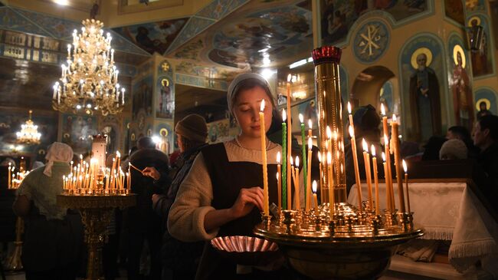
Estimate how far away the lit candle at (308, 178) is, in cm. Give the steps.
Edges: (310, 137), (307, 210)
Physical size ≈ 19.4 cm
Size in pixels = √((310 - 307)² + (210 - 137)²) = 73 px
Focal length ≈ 360 px
Distance = focal length × physical size / size in pixels = 360 × 19.4 / 73 = 95.7 cm
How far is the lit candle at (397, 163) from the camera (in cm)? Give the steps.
Edges: (393, 116), (402, 212)
Physical size ≈ 23.8 cm
Size in pixels = √((402 - 393)² + (212 - 116)²) = 96 px
Distance = focal length × physical size / size in pixels = 360 × 23.8 / 96 = 89.2 cm
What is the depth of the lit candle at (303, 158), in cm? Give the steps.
Edges: (300, 113), (306, 201)
Physical size ≈ 26.3 cm
Size in pixels = √((306 - 300)² + (201 - 113)²) = 88 px
Distance = focal length × physical size / size in pixels = 360 × 26.3 / 88 = 107.6 cm
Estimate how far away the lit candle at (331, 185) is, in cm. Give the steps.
Edges: (328, 150), (332, 220)
Physical size ≈ 16.8 cm
Size in pixels = √((332 - 328)² + (220 - 150)²) = 70 px
Distance = focal length × physical size / size in pixels = 360 × 16.8 / 70 = 86.4 cm
